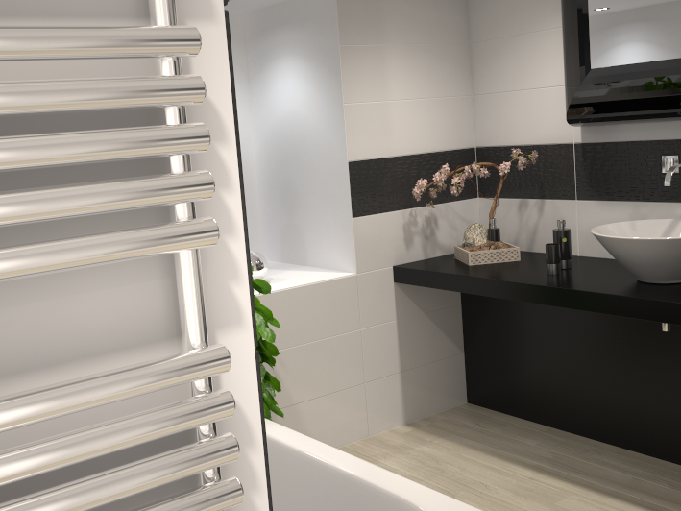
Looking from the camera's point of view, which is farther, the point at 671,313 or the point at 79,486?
the point at 671,313

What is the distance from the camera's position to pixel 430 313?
15.0ft

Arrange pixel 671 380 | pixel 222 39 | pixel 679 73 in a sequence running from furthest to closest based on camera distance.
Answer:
pixel 671 380, pixel 679 73, pixel 222 39

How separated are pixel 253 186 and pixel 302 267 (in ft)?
1.99

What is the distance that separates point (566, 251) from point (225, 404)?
3.49 meters

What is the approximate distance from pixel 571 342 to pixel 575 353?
0.19ft

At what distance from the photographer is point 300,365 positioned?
4.07 metres

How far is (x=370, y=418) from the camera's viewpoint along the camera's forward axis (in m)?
4.37

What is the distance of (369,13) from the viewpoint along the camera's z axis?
4.17 m

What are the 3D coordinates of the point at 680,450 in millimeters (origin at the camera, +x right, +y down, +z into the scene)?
(1471, 845, 3798)

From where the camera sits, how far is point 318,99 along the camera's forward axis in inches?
168

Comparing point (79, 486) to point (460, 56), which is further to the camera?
point (460, 56)

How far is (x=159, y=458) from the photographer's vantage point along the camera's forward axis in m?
0.61

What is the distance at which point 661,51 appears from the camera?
3482 mm

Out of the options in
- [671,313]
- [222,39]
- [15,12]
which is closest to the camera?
[15,12]

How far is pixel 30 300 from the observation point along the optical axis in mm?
588

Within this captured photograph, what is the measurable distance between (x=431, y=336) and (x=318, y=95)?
1414 millimetres

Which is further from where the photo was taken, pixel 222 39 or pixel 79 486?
pixel 222 39

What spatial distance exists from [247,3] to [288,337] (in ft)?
5.67

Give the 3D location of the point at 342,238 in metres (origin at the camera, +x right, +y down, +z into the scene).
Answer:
(0.01, -0.09, 4.29)

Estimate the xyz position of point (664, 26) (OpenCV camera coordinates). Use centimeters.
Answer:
(130, -92, 345)

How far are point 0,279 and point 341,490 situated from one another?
1882 mm

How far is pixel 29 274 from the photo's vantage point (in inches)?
21.2
